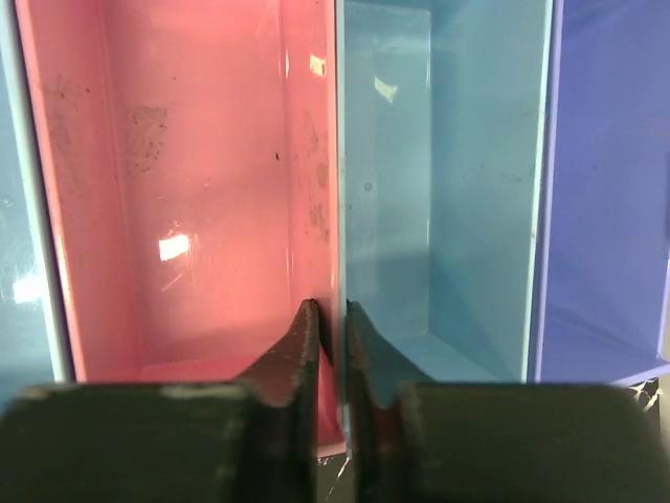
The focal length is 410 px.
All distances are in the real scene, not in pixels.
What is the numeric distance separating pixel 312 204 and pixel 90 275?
0.07 metres

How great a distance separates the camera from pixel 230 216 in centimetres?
17.7

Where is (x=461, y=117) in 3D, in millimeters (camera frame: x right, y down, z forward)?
(54, -61, 180)

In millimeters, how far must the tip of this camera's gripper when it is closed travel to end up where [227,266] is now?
58

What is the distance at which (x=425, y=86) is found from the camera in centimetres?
19.5

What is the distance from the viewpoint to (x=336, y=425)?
12.8 cm

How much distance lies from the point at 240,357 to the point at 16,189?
0.11 metres

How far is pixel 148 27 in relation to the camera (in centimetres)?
15.5

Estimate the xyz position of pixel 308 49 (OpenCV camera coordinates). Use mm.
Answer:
(-10, -68, 134)

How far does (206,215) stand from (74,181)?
0.192ft

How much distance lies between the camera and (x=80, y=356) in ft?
0.39

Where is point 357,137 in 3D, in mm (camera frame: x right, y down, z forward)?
(8, -54, 189)

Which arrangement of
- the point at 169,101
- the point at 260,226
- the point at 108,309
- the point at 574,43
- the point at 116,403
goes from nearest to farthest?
the point at 116,403 → the point at 108,309 → the point at 169,101 → the point at 260,226 → the point at 574,43

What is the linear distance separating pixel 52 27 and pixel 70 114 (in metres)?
0.02

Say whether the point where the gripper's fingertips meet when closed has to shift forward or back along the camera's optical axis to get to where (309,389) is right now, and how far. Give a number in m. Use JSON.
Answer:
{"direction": "back", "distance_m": 0.066}

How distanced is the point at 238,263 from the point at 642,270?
0.18 meters

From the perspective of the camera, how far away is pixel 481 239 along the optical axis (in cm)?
17.6

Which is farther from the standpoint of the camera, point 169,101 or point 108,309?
point 169,101

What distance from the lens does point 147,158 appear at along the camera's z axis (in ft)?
0.53

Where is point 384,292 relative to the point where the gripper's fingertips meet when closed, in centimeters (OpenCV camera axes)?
(2.5, -0.1, 5.9)

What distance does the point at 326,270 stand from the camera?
0.423 ft

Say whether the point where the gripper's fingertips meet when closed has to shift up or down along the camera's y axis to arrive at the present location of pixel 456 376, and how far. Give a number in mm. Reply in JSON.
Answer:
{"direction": "down", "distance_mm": 33}

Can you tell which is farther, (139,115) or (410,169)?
(410,169)

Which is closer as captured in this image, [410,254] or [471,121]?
[471,121]

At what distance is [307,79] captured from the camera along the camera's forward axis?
0.454ft

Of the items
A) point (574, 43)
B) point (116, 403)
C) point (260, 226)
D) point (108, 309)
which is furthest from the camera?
point (574, 43)
